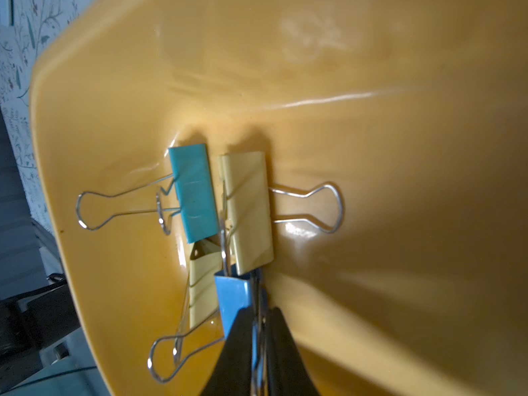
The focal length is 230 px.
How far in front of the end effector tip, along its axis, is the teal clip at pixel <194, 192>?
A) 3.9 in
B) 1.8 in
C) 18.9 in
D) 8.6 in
B
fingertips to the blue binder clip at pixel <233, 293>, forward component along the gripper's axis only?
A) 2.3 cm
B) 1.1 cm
B
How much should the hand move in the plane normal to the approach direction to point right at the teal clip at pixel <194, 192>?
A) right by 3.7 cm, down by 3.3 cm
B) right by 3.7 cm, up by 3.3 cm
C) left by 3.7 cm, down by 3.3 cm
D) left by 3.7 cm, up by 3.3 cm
D
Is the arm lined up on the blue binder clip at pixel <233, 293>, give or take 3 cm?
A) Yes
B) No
A
